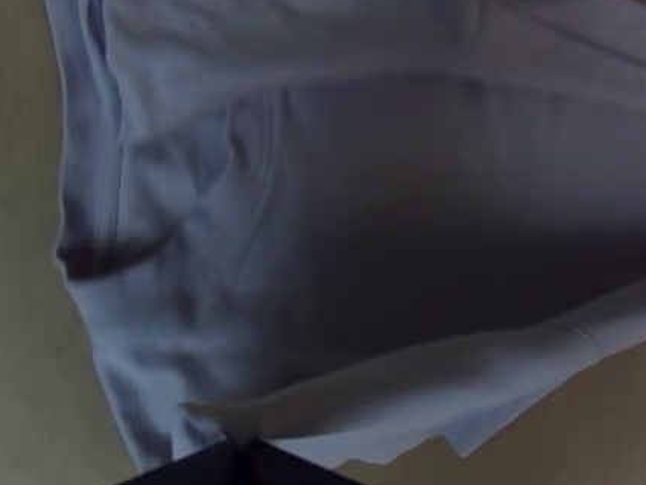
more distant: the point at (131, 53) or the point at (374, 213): point at (374, 213)
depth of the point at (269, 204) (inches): 9
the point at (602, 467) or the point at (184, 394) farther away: point at (602, 467)
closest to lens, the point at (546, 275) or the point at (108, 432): point at (108, 432)
